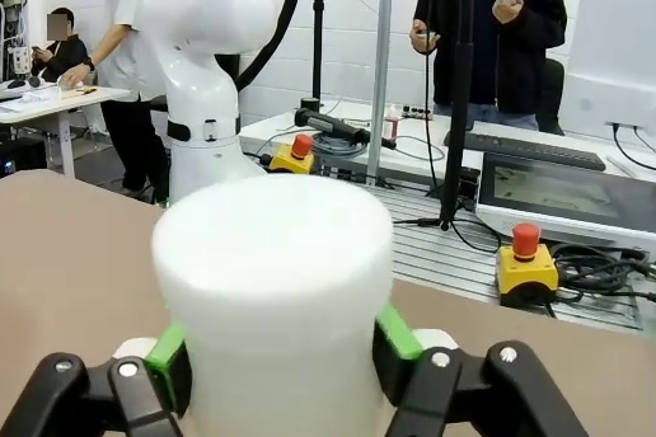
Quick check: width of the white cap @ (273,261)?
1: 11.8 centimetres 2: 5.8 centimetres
2
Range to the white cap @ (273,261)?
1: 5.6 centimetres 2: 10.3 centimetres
2
